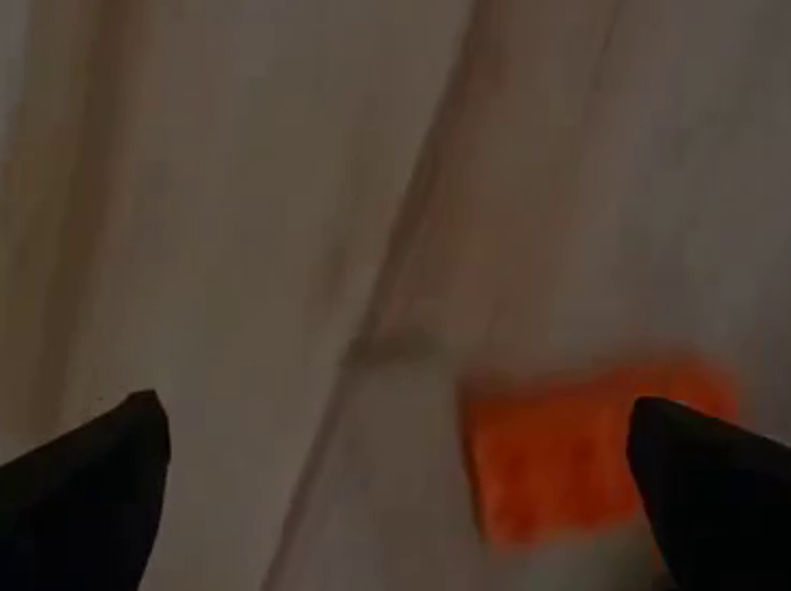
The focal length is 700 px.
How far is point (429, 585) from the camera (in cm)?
19.5
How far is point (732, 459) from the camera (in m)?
0.08
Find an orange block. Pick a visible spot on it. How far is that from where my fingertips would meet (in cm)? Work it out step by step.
Where the fingertips would meet: at (411, 433), depth ≈ 11.0 cm
Orange block: at (545, 431), depth ≈ 16.8 cm
Forward = object depth − fingertip depth = 16.8 − 11.0 = 5.8 cm
Right of the fingertips ≈ 3.8 cm
Down from the fingertips ≈ 1.0 cm
Straight-line distance = √(forward² + right² + down²) = √(5.8² + 3.8² + 1.0²) = 7.0 cm
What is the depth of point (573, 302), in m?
0.18
